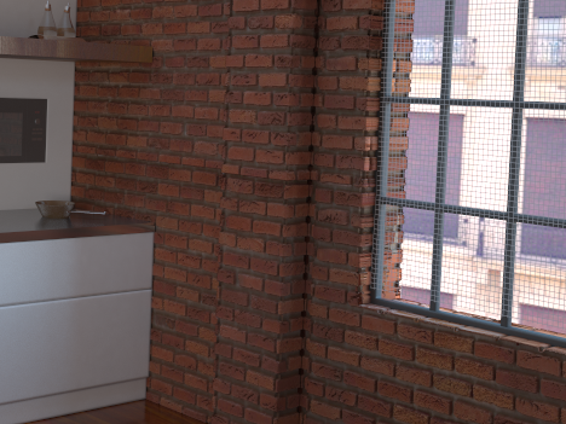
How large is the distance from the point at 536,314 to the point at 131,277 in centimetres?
347

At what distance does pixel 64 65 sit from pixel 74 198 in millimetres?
708

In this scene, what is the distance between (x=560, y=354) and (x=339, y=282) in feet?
3.15

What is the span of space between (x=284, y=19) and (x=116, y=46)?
101 centimetres

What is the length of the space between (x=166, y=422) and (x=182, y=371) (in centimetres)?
26

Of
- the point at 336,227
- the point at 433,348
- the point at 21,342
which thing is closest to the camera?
the point at 433,348

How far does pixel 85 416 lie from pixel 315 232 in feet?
4.70

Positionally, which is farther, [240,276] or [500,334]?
[240,276]

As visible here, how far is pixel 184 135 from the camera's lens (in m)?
4.93

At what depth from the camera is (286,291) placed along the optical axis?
4.34 m

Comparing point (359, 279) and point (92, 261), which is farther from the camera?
point (92, 261)

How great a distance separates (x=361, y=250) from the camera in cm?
422

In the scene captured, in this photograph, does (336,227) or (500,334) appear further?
(336,227)

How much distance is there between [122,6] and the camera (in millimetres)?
5219

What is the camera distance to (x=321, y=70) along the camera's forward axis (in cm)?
431

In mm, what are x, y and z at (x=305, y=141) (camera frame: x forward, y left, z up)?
(4330, -88, 285)

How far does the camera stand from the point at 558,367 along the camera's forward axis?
3.64m

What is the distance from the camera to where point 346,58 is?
13.8ft

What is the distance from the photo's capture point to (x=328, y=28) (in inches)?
168

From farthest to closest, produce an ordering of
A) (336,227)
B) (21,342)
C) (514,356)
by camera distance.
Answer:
(21,342) → (336,227) → (514,356)

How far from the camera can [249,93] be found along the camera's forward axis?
14.4 feet

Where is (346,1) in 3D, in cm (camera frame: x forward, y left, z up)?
(418, -25, 83)

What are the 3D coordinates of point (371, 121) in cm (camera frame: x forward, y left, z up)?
(417, -34, 35)
